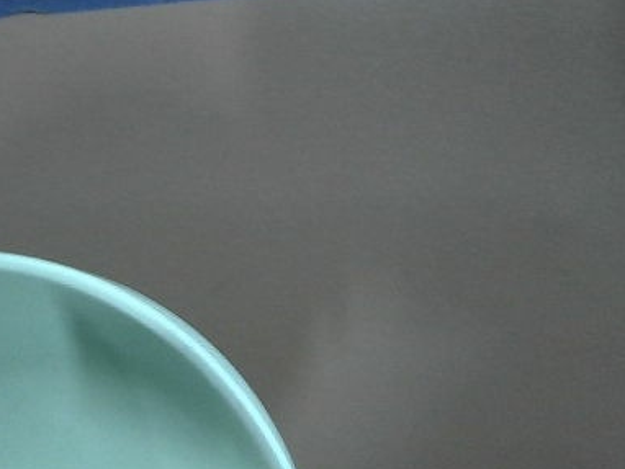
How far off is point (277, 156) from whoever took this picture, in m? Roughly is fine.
0.27 m
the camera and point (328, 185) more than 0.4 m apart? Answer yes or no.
No
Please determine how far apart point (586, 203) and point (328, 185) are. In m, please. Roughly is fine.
0.08 m
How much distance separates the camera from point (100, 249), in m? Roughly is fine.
0.28 m
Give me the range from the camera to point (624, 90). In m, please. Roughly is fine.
0.25 m
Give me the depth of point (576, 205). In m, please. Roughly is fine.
0.26 m
